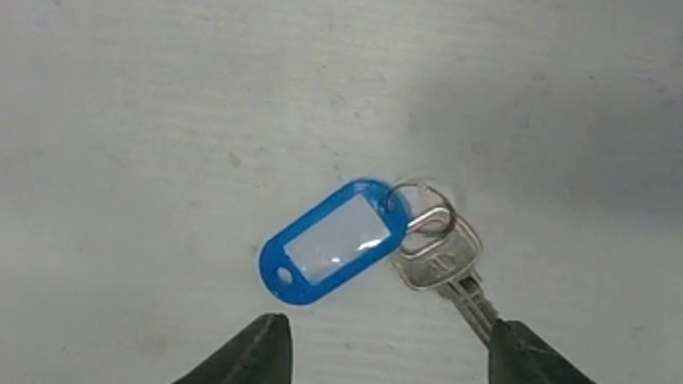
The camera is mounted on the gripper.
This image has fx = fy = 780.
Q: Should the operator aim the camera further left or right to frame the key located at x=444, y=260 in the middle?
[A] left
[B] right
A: B
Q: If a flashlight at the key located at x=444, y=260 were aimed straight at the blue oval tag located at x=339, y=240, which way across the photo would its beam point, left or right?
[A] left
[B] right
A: A
